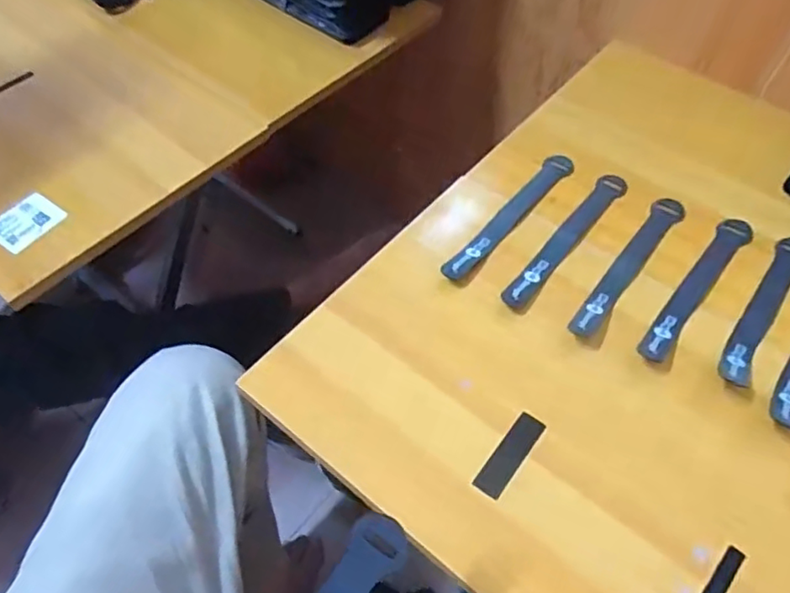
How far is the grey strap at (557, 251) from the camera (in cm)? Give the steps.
Endpoints: (619, 177), (508, 306)
Physical size ≈ 14.9 cm
Apparent size = sqrt((619 - 508)^2 + (306 - 177)^2) = 170 px
Focal length ≈ 590 px
Distance = focal length * physical size / apparent size = 590 * 14.9 / 170 = 51.7 cm
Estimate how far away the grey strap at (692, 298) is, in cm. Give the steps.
Endpoints: (743, 221), (646, 360)
Physical size ≈ 13.9 cm
Apparent size = sqrt((743 - 646)^2 + (360 - 221)^2) = 169 px
Distance = focal length * physical size / apparent size = 590 * 13.9 / 169 = 48.5 cm
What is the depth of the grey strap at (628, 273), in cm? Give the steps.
Endpoints: (676, 201), (576, 336)
Physical size ≈ 14.2 cm
Apparent size = sqrt((676 - 576)^2 + (336 - 201)^2) = 168 px
Distance = focal length * physical size / apparent size = 590 * 14.2 / 168 = 49.9 cm
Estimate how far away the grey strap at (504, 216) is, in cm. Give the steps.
Endpoints: (567, 157), (447, 279)
Physical size ≈ 15.5 cm
Apparent size = sqrt((567 - 447)^2 + (279 - 157)^2) = 171 px
Distance = focal length * physical size / apparent size = 590 * 15.5 / 171 = 53.5 cm
